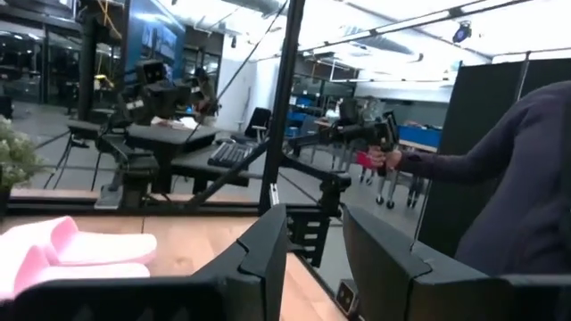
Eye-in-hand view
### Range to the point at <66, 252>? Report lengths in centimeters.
44.7 centimeters

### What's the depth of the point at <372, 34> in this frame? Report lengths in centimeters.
498.9 centimeters

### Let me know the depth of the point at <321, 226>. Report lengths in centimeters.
100.6 centimeters

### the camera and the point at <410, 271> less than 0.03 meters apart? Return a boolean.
False

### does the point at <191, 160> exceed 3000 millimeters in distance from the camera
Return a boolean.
False

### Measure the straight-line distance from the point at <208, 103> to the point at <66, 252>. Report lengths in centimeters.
40.9 centimeters

